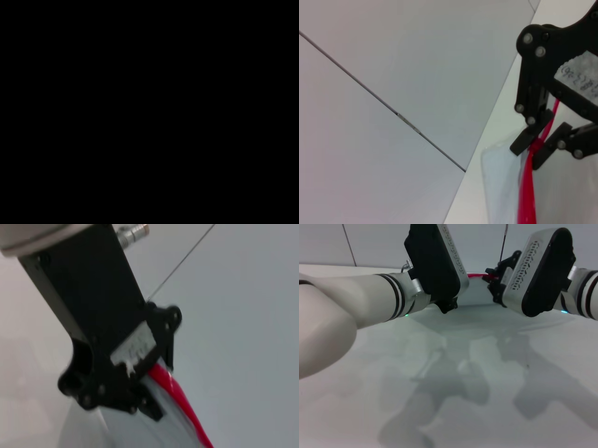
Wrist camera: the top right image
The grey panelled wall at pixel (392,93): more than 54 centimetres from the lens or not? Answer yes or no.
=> no
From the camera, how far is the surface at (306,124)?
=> 31.9 centimetres
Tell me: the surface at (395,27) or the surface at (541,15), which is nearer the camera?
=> the surface at (395,27)
